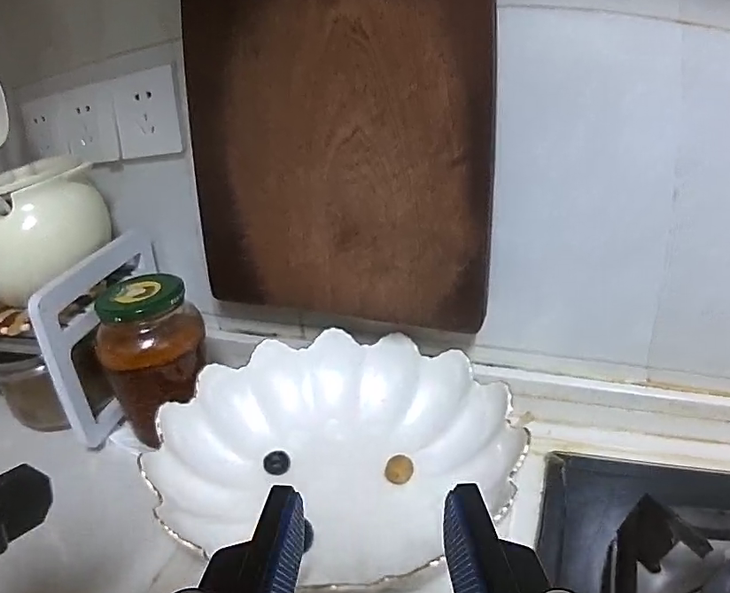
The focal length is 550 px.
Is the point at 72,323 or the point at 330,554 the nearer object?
the point at 330,554

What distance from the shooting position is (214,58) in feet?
1.416

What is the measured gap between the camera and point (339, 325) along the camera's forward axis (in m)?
0.535

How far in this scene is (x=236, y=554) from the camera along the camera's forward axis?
0.091 meters

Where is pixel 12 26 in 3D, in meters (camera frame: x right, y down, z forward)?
(-0.432, -0.348, 0.515)

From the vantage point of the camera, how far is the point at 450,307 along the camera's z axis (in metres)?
0.450

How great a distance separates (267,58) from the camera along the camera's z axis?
1.368 feet

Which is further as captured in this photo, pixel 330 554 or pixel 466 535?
pixel 330 554

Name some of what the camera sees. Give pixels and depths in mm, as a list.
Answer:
- white scalloped bowl [223,452]: 441 mm

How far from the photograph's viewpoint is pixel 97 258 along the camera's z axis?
1.553ft

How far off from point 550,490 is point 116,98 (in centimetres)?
55.7

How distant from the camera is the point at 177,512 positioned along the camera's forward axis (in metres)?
0.342

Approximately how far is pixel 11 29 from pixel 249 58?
0.381 m

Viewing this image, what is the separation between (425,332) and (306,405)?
5.09 inches

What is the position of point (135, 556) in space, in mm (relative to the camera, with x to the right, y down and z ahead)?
(-179, 196, 361)

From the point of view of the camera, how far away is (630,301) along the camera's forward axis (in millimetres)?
428

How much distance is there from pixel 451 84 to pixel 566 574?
0.357 meters

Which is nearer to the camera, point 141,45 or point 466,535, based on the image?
point 466,535
